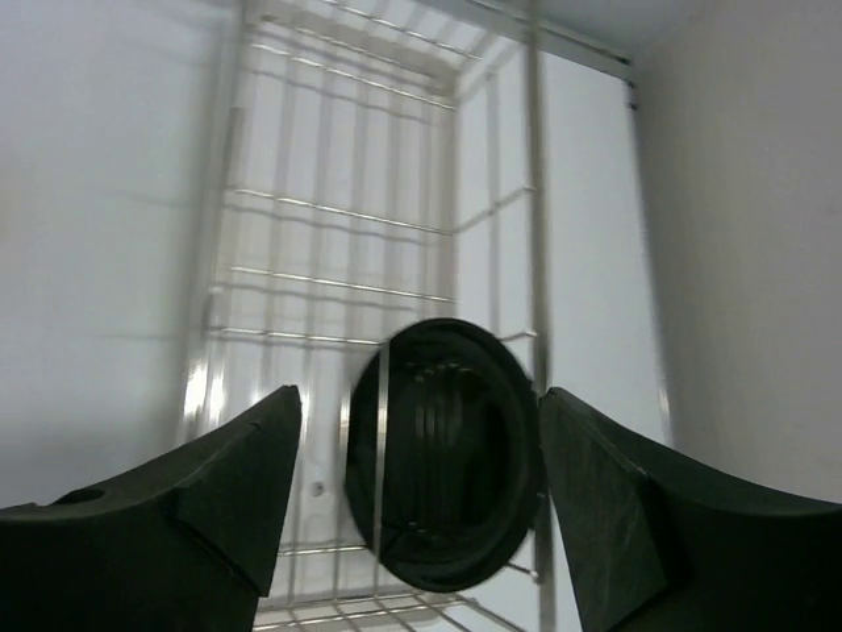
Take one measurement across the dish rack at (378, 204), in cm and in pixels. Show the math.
Physical size ≈ 21.5 cm
Edge pixels: (203, 320), (546, 312)
Size in the image = sqrt((546 - 203)^2 + (320 - 312)^2) = 343 px
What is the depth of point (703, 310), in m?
0.554
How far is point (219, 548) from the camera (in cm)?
8.9
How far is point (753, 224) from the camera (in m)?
0.509
